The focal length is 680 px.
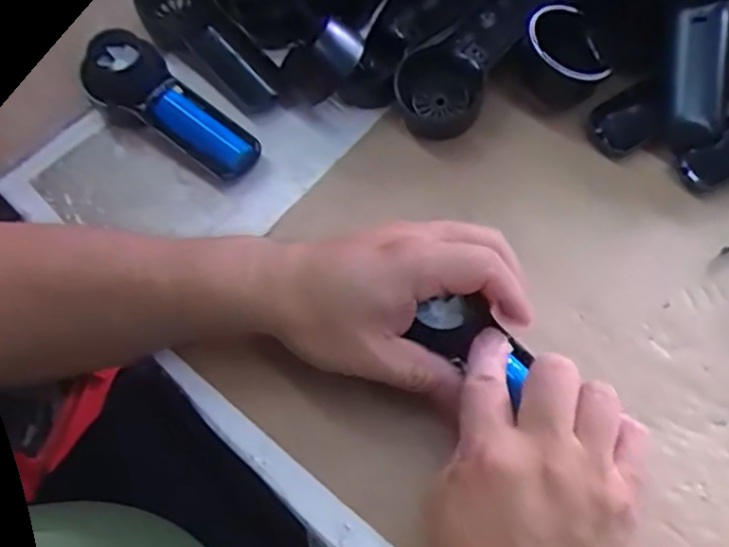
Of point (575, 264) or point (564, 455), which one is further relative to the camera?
point (575, 264)

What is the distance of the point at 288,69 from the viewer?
0.523 metres

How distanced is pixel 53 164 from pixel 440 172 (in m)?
0.297

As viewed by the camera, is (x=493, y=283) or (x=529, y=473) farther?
(x=493, y=283)

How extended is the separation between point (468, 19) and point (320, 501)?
0.340 metres

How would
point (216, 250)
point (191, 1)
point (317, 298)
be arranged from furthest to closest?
point (191, 1) > point (216, 250) > point (317, 298)

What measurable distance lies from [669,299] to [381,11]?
0.289 metres

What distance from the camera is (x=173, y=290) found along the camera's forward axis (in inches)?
14.75

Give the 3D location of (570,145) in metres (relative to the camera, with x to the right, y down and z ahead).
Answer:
(0.145, -0.090, 0.480)

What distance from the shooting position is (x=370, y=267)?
0.355 m

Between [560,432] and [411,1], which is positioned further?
[411,1]

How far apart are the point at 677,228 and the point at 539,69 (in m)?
0.138

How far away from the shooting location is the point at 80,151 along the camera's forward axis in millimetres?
532

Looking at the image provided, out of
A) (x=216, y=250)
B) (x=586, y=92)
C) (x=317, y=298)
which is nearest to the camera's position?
(x=317, y=298)

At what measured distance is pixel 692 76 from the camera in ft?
1.446

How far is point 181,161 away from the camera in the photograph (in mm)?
497

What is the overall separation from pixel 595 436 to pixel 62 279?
0.933 feet

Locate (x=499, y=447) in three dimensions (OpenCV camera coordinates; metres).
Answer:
(0.060, 0.077, 0.302)

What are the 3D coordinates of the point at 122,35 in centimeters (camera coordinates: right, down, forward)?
(-18.0, -17.7, 51.0)

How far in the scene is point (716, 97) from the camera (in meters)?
0.443

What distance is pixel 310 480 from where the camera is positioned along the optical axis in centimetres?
39.1

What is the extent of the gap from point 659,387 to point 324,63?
0.313 metres

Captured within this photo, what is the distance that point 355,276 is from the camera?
355 mm
